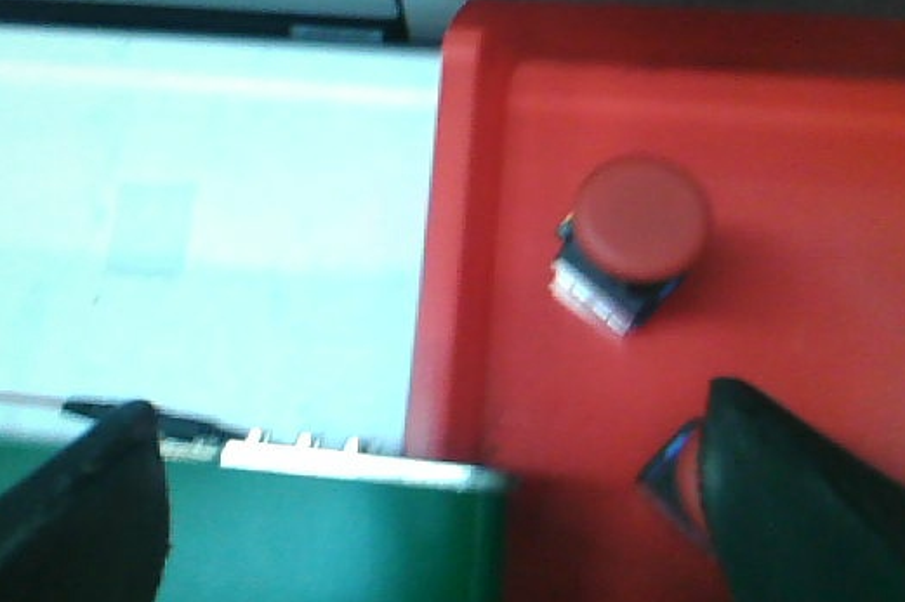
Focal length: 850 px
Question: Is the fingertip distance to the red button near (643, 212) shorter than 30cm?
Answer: yes

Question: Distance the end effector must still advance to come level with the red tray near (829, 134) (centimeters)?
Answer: 21.6

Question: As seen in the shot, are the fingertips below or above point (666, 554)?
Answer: above

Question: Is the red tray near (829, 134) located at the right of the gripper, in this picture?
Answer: yes

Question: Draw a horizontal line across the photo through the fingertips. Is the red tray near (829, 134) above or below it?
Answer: above

